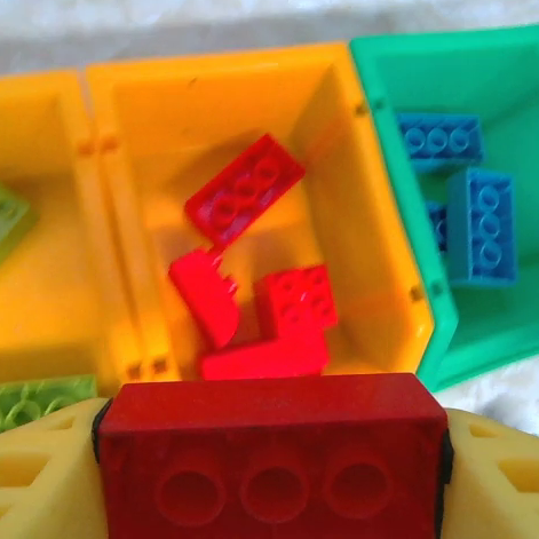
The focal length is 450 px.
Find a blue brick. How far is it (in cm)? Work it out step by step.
Pixel: (480, 212)
Endpoints: (479, 169), (483, 286)
Span in pixels = sqrt((483 - 479)**2 + (286 - 169)**2) = 117 px
Real span ~ 6.6 cm
Distance from the camera = focal length * real span / span in pixels = 450 * 6.6 / 117 = 25.4 cm
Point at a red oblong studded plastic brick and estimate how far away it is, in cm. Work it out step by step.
Pixel: (230, 201)
Endpoints: (201, 229), (285, 150)
Span in pixels = sqrt((285 - 201)**2 + (229 - 150)**2) = 115 px
Real span ~ 6.5 cm
Distance from the camera = focal length * real span / span in pixels = 450 * 6.5 / 115 = 25.4 cm
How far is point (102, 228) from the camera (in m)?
0.171
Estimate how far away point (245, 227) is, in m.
0.240
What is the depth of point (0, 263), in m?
0.230
